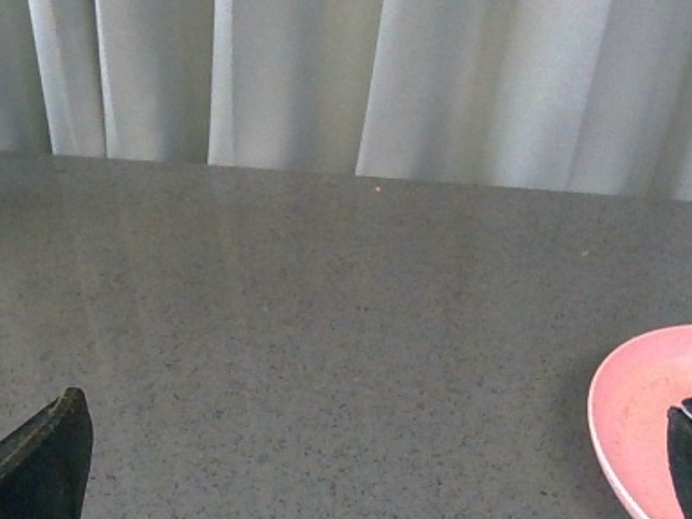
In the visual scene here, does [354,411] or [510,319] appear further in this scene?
[510,319]

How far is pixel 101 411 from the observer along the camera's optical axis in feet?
1.428

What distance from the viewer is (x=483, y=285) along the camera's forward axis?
0.573 m

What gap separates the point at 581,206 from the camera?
701mm

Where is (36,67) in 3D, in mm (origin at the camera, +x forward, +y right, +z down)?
(749, -329, -205)

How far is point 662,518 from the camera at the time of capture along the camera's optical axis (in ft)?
1.233

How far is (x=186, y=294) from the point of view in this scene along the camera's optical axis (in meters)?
0.552

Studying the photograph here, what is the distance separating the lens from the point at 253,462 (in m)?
0.404

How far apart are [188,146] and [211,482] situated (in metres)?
0.461

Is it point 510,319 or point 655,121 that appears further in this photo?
point 655,121

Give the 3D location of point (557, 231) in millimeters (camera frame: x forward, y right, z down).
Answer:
(655, 189, -25)

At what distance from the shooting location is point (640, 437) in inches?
16.88

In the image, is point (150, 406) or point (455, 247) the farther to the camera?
point (455, 247)

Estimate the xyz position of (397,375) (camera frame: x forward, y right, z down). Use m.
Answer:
(0.475, 0.033, 0.076)

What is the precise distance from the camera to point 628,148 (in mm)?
708

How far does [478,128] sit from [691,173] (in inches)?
8.33

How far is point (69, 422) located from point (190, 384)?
38.1cm

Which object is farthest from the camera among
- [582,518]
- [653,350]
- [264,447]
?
[653,350]

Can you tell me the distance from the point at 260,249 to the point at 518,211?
0.250 metres

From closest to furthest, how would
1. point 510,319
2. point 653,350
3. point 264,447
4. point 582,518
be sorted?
point 582,518 < point 264,447 < point 653,350 < point 510,319

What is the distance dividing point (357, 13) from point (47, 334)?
15.71 inches

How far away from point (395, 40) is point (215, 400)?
0.370 metres

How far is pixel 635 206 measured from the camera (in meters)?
0.704
